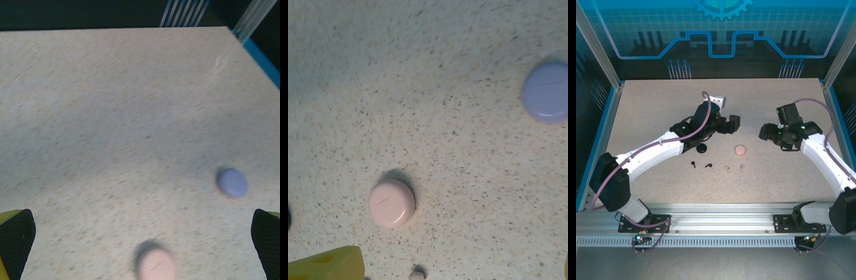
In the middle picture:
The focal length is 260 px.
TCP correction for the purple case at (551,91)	2.8 inches to the right, 1.2 inches up
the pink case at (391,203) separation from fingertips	6.9 inches
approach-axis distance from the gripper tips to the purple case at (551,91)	5.6 inches
